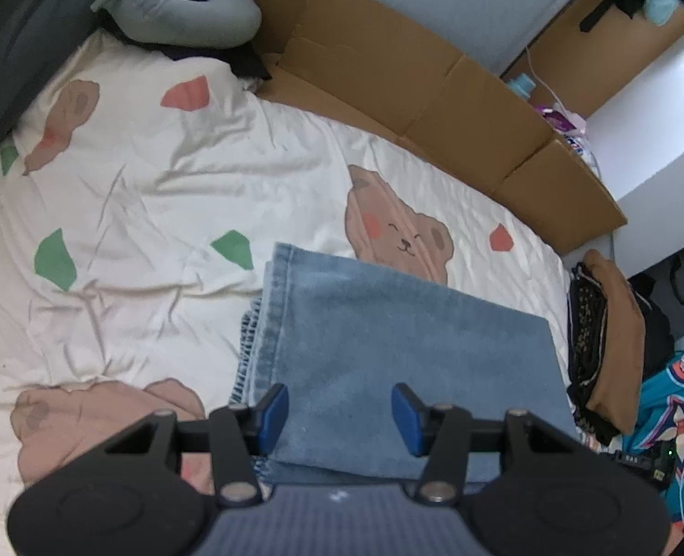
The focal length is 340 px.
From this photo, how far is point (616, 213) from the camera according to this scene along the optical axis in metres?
0.469

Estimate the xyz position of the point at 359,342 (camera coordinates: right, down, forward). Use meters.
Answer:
(0.016, 0.059, 0.306)

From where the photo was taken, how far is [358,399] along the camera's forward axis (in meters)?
0.282

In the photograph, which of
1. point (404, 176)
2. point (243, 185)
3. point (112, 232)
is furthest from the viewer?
point (404, 176)

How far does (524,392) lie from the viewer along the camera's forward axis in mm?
357

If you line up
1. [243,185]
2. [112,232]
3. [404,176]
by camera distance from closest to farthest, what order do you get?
[112,232]
[243,185]
[404,176]

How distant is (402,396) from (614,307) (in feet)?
1.681

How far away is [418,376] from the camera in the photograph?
316mm

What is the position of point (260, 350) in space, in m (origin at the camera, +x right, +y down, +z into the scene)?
(-0.064, 0.056, 0.256)

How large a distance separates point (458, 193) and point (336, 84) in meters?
0.280

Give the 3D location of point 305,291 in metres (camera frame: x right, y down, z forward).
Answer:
(-0.032, 0.011, 0.292)

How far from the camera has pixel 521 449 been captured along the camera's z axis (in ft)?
0.215

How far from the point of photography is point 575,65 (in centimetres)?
50.6

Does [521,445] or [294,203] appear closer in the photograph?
[521,445]

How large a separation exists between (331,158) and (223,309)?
0.243 meters

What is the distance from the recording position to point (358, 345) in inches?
11.96

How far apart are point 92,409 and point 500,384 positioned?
0.420 meters

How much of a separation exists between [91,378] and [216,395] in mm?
114

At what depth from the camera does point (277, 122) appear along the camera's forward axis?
1.361 ft

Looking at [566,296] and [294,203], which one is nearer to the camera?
[294,203]

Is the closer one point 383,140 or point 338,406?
point 338,406

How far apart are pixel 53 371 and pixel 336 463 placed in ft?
0.844

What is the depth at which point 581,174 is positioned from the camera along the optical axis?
0.451 m
